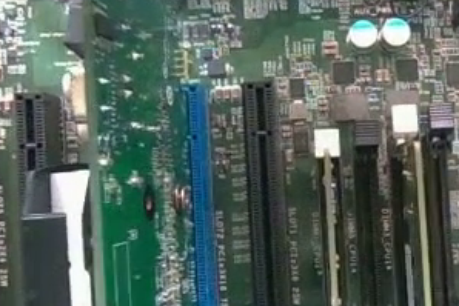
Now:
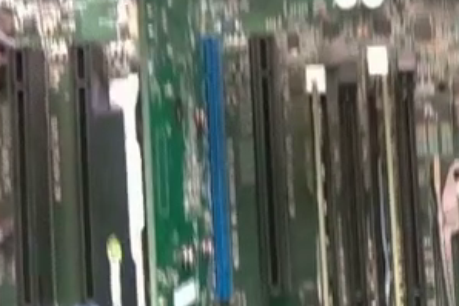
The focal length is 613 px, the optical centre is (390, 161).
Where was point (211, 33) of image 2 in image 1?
[196, 78]
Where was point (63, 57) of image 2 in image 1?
[10, 107]
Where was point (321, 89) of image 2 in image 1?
[334, 153]
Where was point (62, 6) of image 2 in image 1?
[9, 44]
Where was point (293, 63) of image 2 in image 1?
[297, 116]
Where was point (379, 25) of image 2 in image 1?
[403, 67]
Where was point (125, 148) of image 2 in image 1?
[68, 277]
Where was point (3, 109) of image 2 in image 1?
out of view
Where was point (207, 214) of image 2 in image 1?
out of view
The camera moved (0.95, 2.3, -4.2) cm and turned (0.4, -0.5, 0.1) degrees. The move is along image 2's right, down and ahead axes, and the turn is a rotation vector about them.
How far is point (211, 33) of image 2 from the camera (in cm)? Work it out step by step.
Same point in image 1: (196, 78)
Lens distortion: small
With the camera's turn undone = (196, 78) rotated by (-0.4, 0.5, -0.1) degrees = (202, 83)
Disparity in y = 83 - 33 = 50 px
Pixels from centre = 83 - 161 = -78 px
Depth = (focal length * move down - pixels from centre * move ahead) / disparity = (613 * 2.3 - (-78) * (-4.2)) / 50 = (1409.9 - 327.6) / 50 = 1082.3 / 50 = 21.6 cm
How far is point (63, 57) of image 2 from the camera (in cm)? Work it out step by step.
Same point in image 1: (10, 107)
Lens distortion: small
With the camera's turn undone = (10, 107) rotated by (-0.4, 0.5, -0.1) degrees = (17, 112)
Disparity in y = 112 - 57 = 55 px
Pixels from centre = 112 - 161 = -49 px
Depth = (focal length * move down - pixels from centre * move ahead) / disparity = (613 * 2.3 - (-49) * (-4.2)) / 55 = (1409.9 - 205.8) / 55 = 1204.1 / 55 = 21.9 cm
